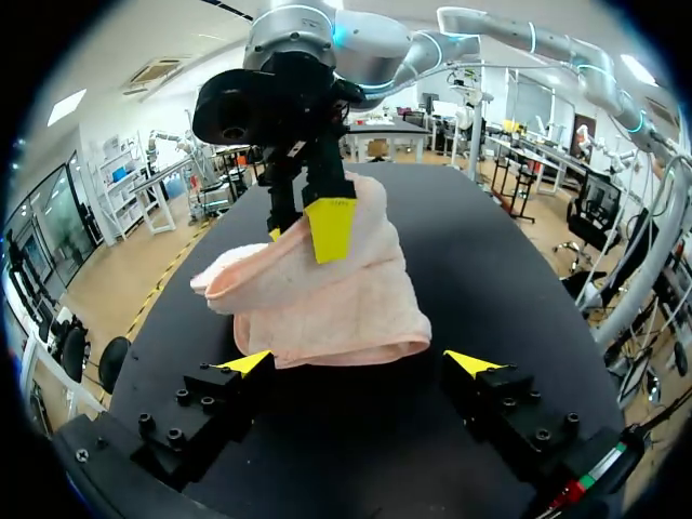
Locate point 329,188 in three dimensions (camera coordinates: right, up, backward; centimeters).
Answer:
(-1.5, 4.6, -12.6)

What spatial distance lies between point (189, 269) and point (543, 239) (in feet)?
8.124

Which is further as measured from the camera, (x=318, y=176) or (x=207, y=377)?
(x=318, y=176)

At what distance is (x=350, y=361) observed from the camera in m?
0.189

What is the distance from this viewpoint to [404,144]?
328.0 cm

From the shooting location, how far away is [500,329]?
0.223 meters

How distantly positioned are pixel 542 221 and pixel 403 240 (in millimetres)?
2589

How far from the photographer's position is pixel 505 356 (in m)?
0.195

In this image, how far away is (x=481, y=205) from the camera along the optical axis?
46.7 cm

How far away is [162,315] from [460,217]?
21.85 inches

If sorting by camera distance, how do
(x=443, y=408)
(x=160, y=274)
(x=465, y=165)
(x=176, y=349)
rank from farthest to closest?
1. (x=465, y=165)
2. (x=160, y=274)
3. (x=176, y=349)
4. (x=443, y=408)

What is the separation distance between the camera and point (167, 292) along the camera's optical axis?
28.6cm

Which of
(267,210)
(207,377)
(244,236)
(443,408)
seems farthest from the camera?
(267,210)

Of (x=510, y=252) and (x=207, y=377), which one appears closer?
(x=207, y=377)

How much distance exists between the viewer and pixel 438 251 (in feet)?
1.106

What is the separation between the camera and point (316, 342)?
181 mm

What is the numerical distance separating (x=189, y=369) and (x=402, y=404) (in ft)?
0.756

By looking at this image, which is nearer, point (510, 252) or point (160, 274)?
point (510, 252)

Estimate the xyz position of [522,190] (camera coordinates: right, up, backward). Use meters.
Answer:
(2.003, 0.919, -2.084)

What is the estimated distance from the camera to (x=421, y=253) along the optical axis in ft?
1.101

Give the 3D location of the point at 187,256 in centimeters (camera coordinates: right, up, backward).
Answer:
(-32.5, 2.1, -35.9)

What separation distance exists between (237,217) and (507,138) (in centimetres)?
463.4

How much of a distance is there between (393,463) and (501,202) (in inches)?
104.35
